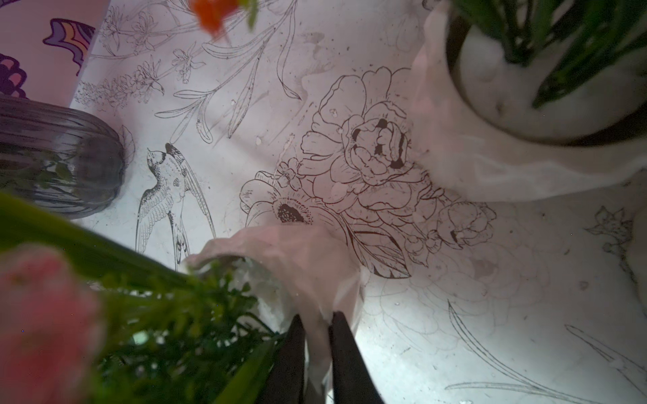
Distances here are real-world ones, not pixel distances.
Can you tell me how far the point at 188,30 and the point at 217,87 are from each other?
0.073 meters

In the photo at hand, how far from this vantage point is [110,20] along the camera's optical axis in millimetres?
272

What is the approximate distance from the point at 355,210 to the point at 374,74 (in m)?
0.093

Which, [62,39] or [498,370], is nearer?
[498,370]

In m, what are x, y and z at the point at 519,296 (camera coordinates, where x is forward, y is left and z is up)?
(0.130, -0.116, -0.052)

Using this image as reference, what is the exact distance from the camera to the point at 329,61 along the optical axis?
17.8 cm

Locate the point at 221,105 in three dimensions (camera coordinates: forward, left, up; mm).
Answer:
(209, 88, 79)

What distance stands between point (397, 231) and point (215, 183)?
0.158 meters

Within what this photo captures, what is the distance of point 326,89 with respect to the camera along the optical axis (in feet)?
0.581

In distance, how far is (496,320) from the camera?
0.132 m

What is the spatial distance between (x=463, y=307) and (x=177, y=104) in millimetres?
286

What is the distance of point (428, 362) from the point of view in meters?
0.142

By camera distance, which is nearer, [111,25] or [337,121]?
[337,121]

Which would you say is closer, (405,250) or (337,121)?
(405,250)

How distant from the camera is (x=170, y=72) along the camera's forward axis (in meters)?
0.233

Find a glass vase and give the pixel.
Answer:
(59, 157)

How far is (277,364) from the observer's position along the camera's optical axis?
0.069 m

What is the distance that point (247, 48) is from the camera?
0.204 m
